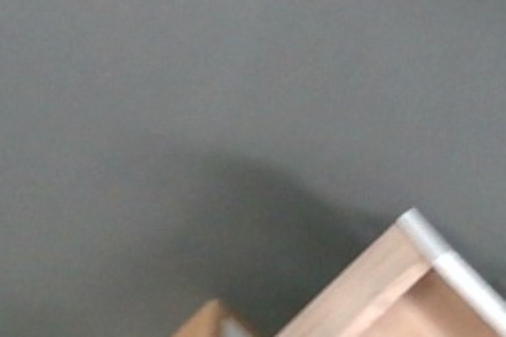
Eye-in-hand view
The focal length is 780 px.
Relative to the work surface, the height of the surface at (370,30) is 0.0 in.
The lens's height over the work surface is 22.4 in.
